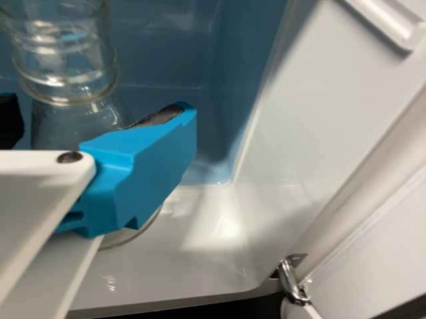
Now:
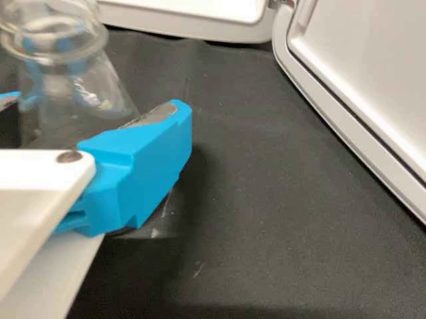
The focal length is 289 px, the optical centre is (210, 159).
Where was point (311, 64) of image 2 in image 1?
out of view
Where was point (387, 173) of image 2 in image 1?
out of view
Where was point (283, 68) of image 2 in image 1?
out of view
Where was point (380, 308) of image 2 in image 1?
out of view
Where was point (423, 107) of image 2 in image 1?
out of view
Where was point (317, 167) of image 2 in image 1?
out of view
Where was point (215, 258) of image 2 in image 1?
out of view
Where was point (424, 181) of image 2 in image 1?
out of view
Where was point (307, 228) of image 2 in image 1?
out of view
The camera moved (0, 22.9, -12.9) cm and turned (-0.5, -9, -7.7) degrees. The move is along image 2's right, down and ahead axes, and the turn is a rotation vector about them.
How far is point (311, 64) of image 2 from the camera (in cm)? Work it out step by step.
In image 1: out of view, so can't triangulate
Estimated depth ~ 25.9 cm
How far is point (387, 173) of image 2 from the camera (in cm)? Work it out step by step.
In image 1: out of view, so can't triangulate
Estimated depth ~ 21.4 cm
